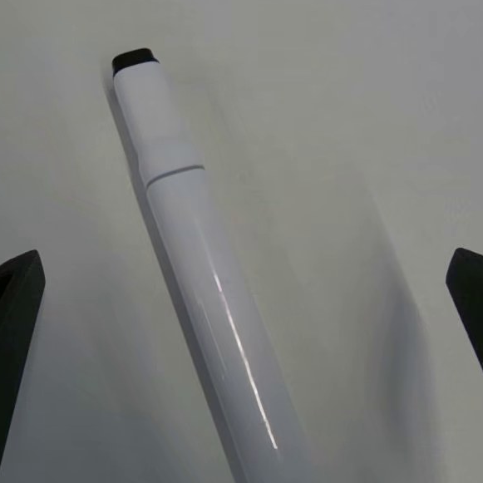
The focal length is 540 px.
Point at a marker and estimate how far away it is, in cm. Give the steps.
Position in the image: (214, 308)
Edge pixels: (191, 324), (254, 303)
Apparent size = √((254 - 191)² + (324 - 303)²) = 66 px
Physical size ≈ 1.7 cm
Depth = focal length × physical size / apparent size = 540 × 1.7 / 66 = 13.9 cm
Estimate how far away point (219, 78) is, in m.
0.16
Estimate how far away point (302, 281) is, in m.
0.15
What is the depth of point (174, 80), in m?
0.15
